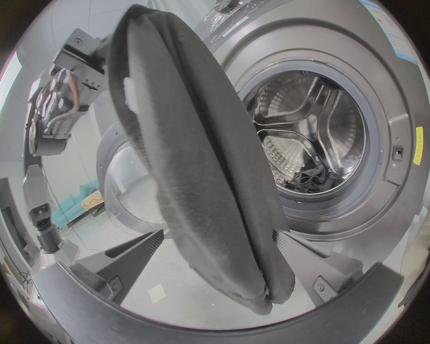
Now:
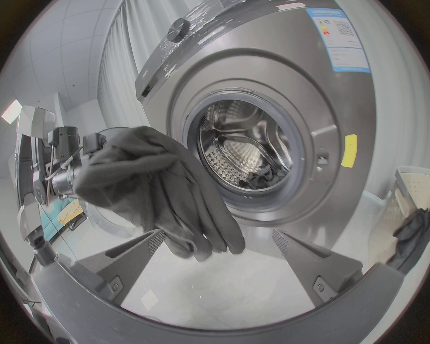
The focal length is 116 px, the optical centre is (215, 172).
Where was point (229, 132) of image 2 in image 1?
[272, 125]
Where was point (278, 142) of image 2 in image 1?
[329, 140]
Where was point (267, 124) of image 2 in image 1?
[318, 119]
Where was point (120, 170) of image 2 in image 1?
moved
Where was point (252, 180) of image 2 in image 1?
[304, 181]
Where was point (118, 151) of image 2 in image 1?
moved
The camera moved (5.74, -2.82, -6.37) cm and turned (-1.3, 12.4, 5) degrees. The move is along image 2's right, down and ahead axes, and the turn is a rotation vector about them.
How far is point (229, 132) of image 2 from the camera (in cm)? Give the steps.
Match in image 1: (272, 125)
Lens distortion: too large to triangulate
Depth by eye ~ 57.0 cm
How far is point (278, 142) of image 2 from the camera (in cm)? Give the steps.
Match in image 1: (329, 140)
Lens distortion: too large to triangulate
Depth by eye ~ 44.8 cm
